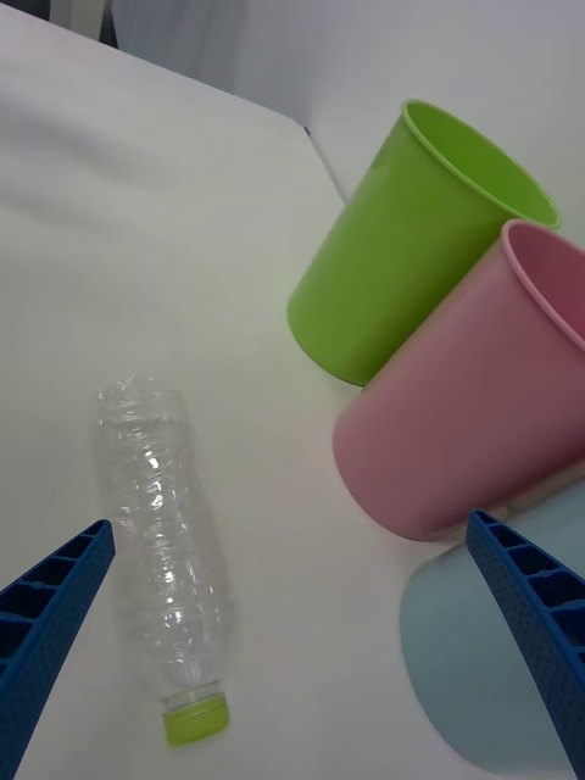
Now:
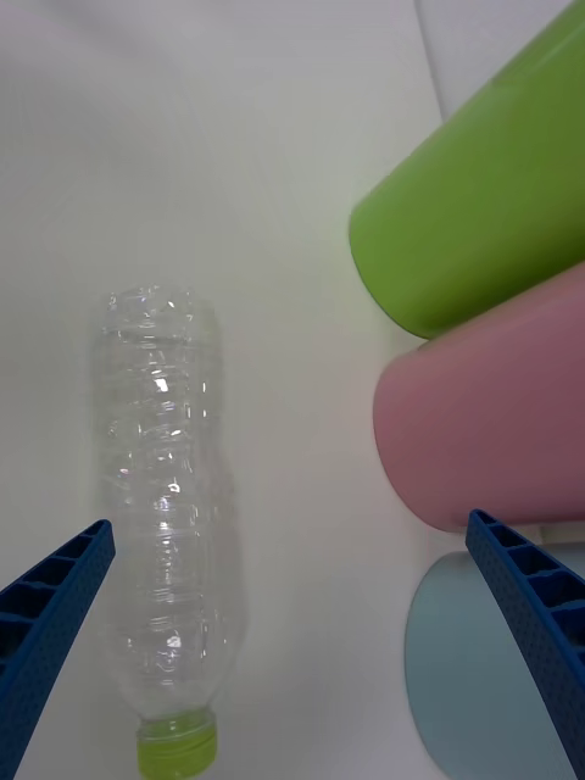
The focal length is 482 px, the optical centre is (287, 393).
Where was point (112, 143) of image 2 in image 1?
[87, 288]
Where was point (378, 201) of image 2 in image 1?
[301, 288]
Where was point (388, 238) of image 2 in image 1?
[314, 312]
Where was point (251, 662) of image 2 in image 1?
[259, 665]
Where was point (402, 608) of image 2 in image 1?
[394, 609]
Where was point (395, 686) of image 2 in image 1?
[401, 679]
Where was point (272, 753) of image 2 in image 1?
[292, 745]
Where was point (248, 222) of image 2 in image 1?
[200, 324]
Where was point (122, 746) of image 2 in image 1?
[155, 743]
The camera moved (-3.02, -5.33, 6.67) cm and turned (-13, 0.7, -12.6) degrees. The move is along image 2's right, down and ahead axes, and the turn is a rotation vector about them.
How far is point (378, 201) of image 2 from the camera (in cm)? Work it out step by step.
Same point in image 1: (301, 288)
Lens distortion: small
With the camera's turn undone = (301, 288) rotated by (13, -0.7, 12.6) degrees = (333, 172)
Disparity in x = 333 − 378 = -45 px
Pixels from centre = 333 − 287 = 46 px
Depth = (focal length × move right − pixels from centre × move ahead) / disparity = (482 × (-3.02) − 46 × 6.67) / (-45) = (-1455.64 − 306.82) / (-45) = -1762.46 / (-45) = 39.2 cm
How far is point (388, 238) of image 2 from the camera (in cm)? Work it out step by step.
Same point in image 1: (314, 312)
Lens distortion: small
With the camera's turn undone = (314, 312) rotated by (13, -0.7, 12.6) degrees = (340, 202)
Disparity in x = 340 − 388 = -48 px
Pixels from centre = 340 − 287 = 53 px
Depth = (focal length × move right − pixels from centre × move ahead) / disparity = (482 × (-3.02) − 53 × 6.67) / (-48) = (-1455.64 − 353.51) / (-48) = -1809.15 / (-48) = 37.7 cm
